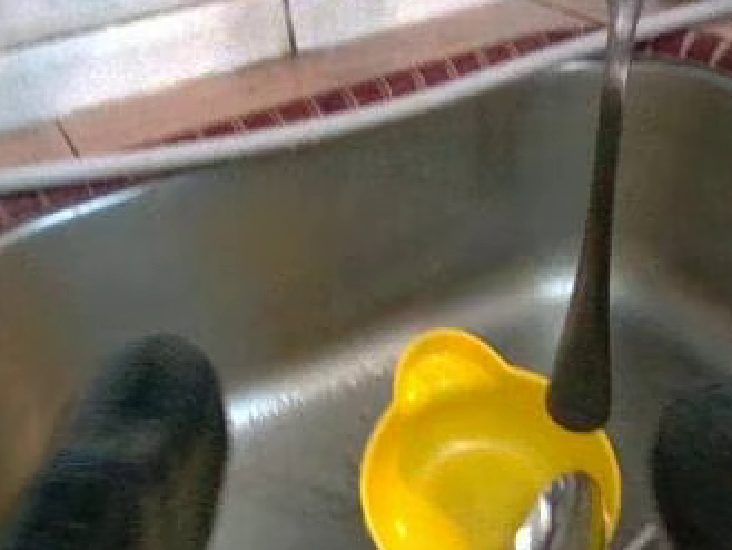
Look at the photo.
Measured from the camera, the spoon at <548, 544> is 33.8 cm away.
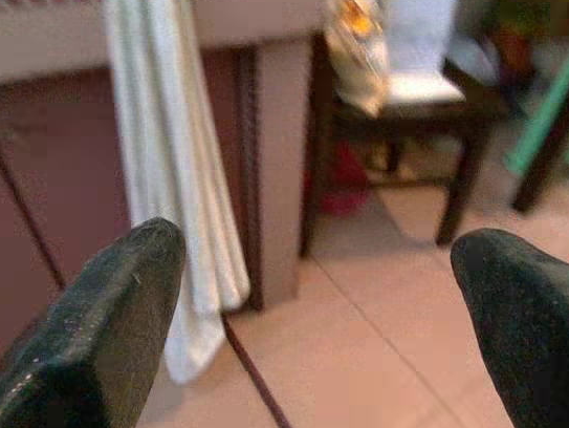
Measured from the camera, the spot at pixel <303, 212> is 100.6 cm away.
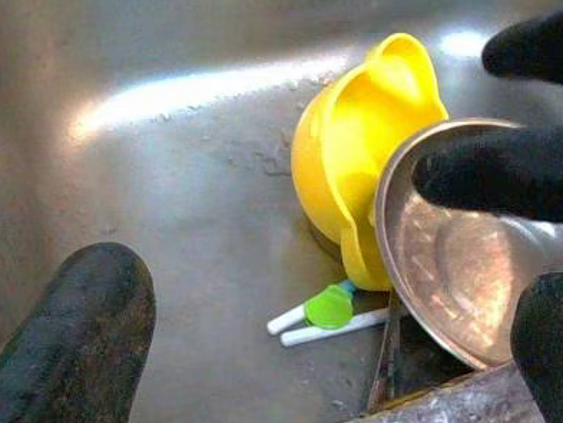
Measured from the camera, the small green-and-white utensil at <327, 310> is 30.4 cm away.
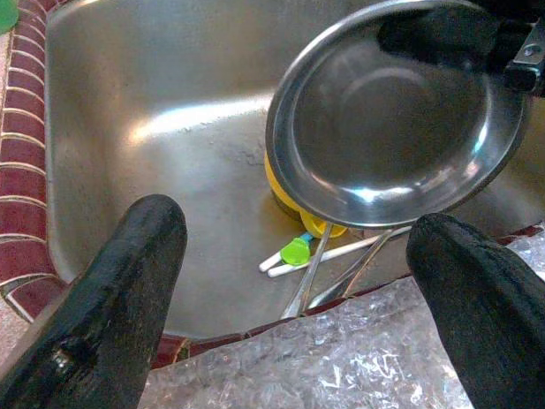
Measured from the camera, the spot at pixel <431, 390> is 10.0 cm away.
